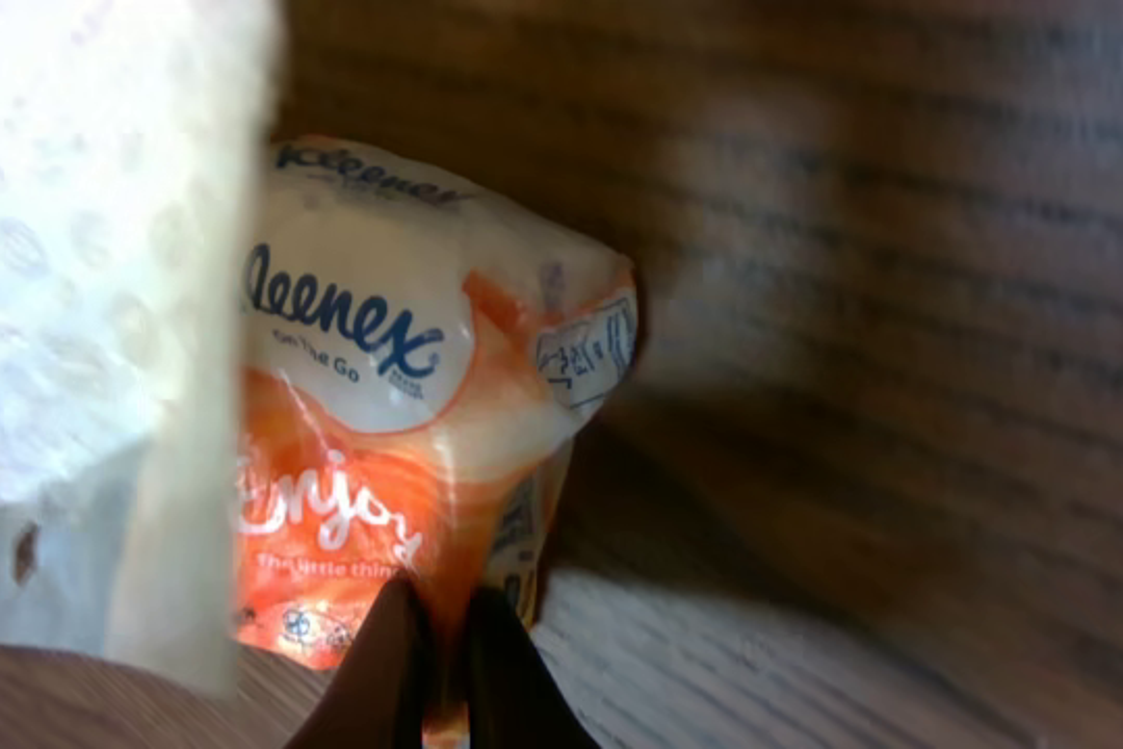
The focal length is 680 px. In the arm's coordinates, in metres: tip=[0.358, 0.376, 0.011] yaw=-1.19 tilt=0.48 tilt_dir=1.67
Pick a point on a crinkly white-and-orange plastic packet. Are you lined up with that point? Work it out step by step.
Crinkly white-and-orange plastic packet: at (439, 311)
Going straight down, the gripper lands at: (462, 619)
Offset right in the image ≈ 0.002 m
Offset up in the image ≈ 0.045 m
Image right, in the arm's axes = (cos(yaw), sin(yaw)) = (cos(-1.19), sin(-1.19)) = (0.372, -0.928)
Image up, in the arm's axes = (-sin(yaw), cos(yaw)) = (0.928, 0.372)
Move = offset right * image right + offset up * image up = 0.002 * (0.372, -0.928) + 0.045 * (0.928, 0.372) = (0.043, 0.015) m
New position = tip + move = (0.358, 0.376) + (0.043, 0.015) = (0.401, 0.391) m
Distance to move = sqrt(0.043^2 + 0.015^2) = 0.046 m
Lined up (within 0.02 m)? 0.046 >= 0.02, so no
